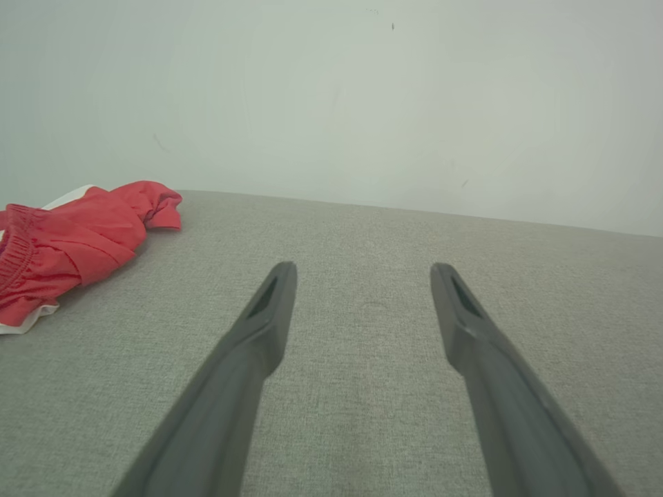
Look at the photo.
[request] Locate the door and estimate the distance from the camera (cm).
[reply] I don't see a door.
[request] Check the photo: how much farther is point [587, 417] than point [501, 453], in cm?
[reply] About 14.9 centimetres further away.
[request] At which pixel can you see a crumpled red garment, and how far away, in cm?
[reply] [40, 255], 25.1 centimetres
